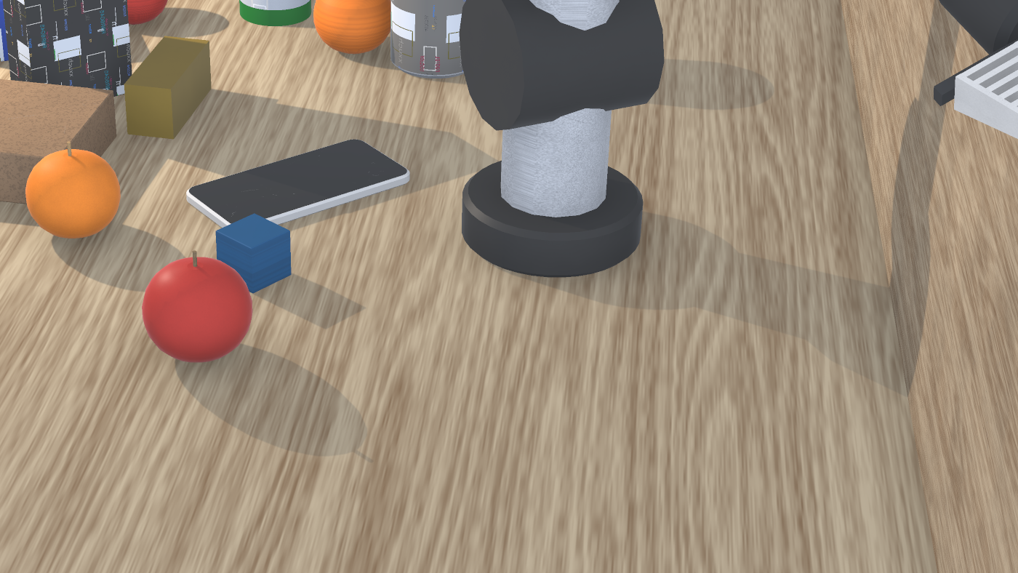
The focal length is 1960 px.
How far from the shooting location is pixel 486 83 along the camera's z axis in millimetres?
1322

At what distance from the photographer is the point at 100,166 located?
1.354 m

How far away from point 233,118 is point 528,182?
1.032 ft

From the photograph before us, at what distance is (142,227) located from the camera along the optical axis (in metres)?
1.392

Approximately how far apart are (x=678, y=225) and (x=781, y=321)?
14.4 centimetres

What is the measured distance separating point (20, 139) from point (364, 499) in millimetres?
460

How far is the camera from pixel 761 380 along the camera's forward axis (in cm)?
124.6

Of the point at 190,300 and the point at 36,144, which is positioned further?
the point at 36,144

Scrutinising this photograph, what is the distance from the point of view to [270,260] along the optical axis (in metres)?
1.319

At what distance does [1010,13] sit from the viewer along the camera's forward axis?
857 mm

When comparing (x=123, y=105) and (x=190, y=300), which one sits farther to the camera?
(x=123, y=105)

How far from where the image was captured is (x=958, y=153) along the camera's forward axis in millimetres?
1114

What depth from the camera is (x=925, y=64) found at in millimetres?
1262

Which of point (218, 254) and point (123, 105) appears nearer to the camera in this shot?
point (218, 254)

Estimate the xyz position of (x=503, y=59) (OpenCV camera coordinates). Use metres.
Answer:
(-0.004, -0.149, 1.290)

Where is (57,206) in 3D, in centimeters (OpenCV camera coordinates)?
(-30.8, -5.4, 133.8)

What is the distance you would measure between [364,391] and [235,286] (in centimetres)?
10.4
